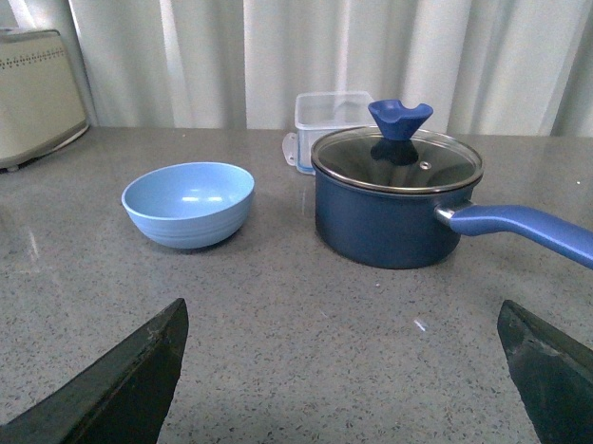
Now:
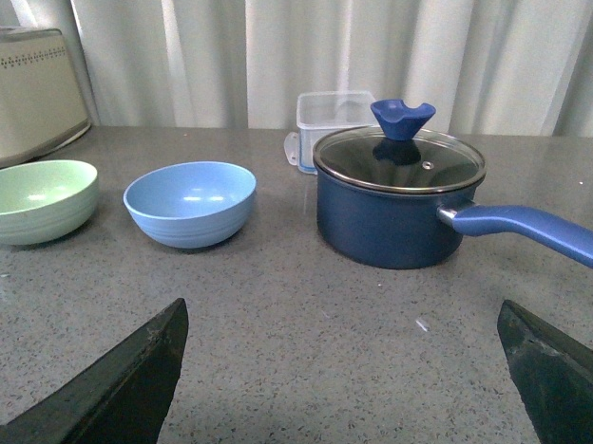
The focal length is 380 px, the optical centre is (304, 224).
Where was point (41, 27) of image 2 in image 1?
[39, 27]
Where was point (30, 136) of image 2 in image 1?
[29, 137]
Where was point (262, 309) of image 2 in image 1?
[260, 309]
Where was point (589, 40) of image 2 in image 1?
[586, 40]
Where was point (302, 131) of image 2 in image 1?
[300, 131]
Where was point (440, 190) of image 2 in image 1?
[437, 190]
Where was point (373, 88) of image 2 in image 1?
[371, 88]
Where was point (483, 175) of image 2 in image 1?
[480, 174]
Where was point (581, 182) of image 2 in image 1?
[578, 182]
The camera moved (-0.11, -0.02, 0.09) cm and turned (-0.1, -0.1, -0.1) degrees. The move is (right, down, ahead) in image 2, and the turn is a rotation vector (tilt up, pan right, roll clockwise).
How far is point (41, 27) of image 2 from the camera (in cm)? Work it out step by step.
In image 1: (39, 27)
Lens distortion: small
With the camera's turn undone = (39, 27) rotated by (0.1, 0.1, 0.1) degrees = (40, 26)
Disparity in x = 40 - 41 = -1 px, too small to triangulate
Depth ≈ 65.1 cm
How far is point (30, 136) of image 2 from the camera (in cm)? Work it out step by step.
In image 1: (29, 137)
Lens distortion: small
With the camera's turn undone = (29, 137) rotated by (0.1, 0.1, 0.1) degrees = (30, 136)
Disparity in x = 30 - 30 = 0 px, too small to triangulate
Depth ≈ 59.1 cm
